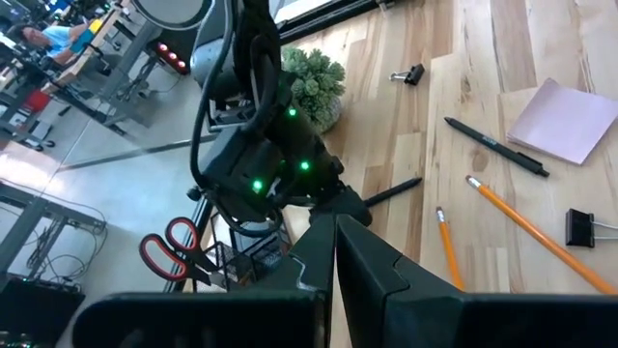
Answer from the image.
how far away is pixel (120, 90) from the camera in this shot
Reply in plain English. The camera is separated from pixel (120, 90) by 318.1 cm.
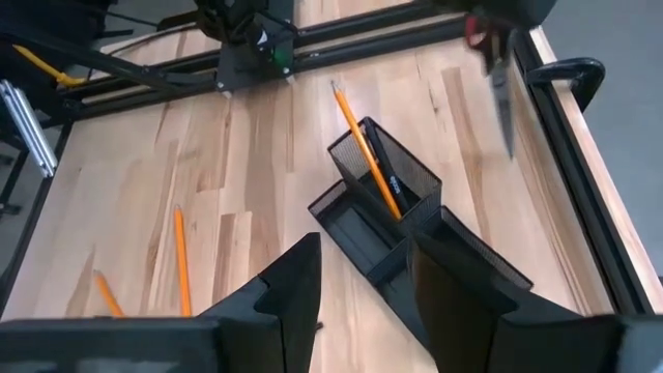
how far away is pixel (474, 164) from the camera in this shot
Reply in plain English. The camera is separated from pixel (474, 164) by 38.9 cm.
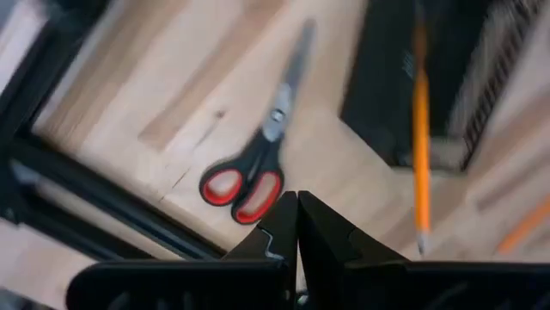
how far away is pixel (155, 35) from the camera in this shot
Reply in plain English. The camera is separated from pixel (155, 35) by 20.8 cm.
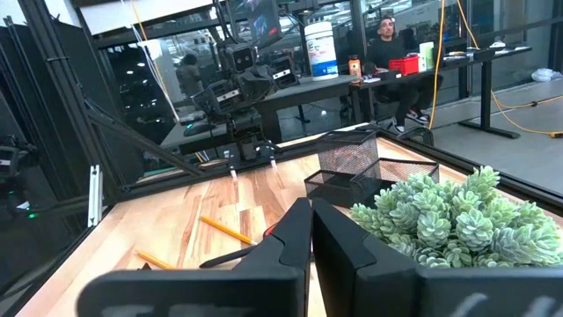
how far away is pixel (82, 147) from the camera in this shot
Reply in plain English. The camera is separated from pixel (82, 147) by 66.8 cm.
